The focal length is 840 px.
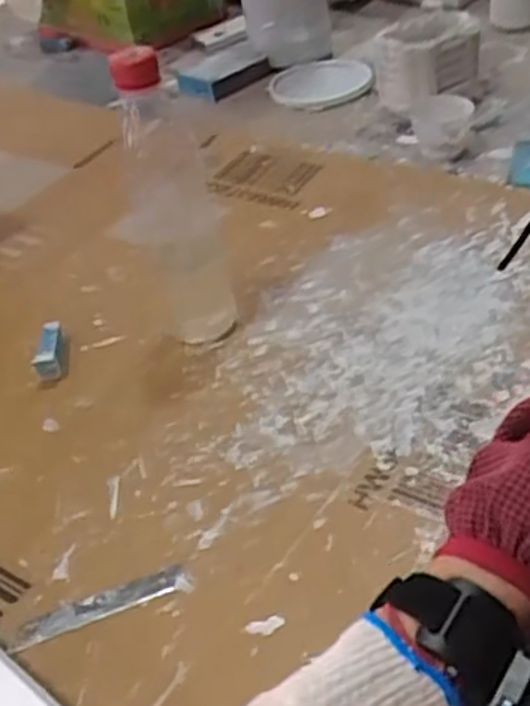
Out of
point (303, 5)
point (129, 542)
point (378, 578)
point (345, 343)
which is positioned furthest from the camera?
point (303, 5)

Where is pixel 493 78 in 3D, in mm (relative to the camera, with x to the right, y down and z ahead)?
(275, -331, 994)

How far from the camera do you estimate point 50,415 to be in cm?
63.2

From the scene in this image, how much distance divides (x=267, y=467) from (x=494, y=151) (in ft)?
1.554

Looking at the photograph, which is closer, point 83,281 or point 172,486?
point 172,486

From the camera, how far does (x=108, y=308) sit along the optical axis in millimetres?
734

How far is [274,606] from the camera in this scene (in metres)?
0.475

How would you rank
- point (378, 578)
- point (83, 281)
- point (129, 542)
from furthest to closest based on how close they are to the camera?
point (83, 281) > point (129, 542) > point (378, 578)

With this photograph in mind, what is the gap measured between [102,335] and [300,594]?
12.37 inches

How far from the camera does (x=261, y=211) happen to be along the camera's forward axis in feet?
2.681

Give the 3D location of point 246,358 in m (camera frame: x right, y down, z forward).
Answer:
(-0.014, 0.004, 0.652)

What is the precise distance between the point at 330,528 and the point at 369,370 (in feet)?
0.485

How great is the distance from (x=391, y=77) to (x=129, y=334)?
426mm

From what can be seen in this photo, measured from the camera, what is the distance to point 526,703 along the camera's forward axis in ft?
1.079

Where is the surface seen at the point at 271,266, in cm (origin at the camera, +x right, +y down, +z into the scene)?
(0.6, -7.6, 74.6)

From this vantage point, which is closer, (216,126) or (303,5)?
(216,126)

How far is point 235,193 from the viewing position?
85.4 centimetres

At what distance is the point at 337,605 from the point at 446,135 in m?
0.536

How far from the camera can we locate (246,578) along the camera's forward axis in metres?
0.493

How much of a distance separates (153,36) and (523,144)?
0.600m

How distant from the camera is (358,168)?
85.5 cm

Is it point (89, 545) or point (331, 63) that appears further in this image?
point (331, 63)

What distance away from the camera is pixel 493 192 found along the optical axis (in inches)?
30.35
